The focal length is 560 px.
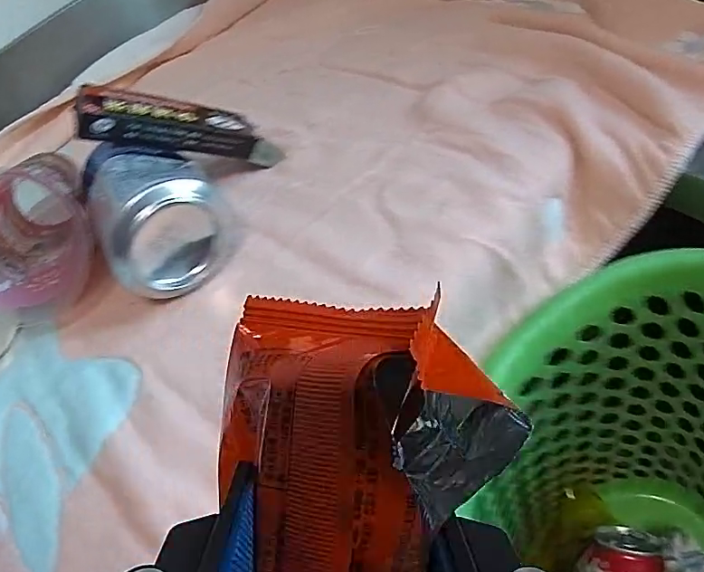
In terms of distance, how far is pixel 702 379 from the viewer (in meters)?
0.302

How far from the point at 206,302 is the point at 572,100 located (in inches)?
9.50

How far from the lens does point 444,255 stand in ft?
0.832

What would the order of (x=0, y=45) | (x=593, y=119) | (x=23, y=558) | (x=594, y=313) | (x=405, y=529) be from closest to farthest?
(x=405, y=529)
(x=23, y=558)
(x=594, y=313)
(x=593, y=119)
(x=0, y=45)

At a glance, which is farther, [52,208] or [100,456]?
[52,208]

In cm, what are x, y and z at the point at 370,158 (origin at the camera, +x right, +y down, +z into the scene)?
(1.1, -7.4, 31.8)

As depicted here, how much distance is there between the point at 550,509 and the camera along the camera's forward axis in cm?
37.2

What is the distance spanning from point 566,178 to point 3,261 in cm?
32.2

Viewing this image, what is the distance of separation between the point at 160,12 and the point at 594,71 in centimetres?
49.4

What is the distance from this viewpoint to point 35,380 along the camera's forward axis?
10.75 inches

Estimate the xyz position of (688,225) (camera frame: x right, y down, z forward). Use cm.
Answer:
(19.7, -3.9, 28.3)

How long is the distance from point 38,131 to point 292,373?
53.0 centimetres

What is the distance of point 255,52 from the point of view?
49.6 centimetres

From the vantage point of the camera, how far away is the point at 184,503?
0.198 m

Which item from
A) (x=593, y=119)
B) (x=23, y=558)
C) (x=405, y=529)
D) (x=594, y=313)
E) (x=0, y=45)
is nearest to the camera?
(x=405, y=529)

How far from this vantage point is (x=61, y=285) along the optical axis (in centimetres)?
28.9

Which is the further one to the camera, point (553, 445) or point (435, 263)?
point (553, 445)

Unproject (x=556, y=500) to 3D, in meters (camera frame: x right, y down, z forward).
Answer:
(0.155, 0.156, 0.374)

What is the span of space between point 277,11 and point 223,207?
410 mm

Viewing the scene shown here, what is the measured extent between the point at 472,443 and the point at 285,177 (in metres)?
0.261

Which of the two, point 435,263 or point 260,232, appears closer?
point 435,263

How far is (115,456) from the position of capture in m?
0.222

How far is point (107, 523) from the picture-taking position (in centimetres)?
20.0
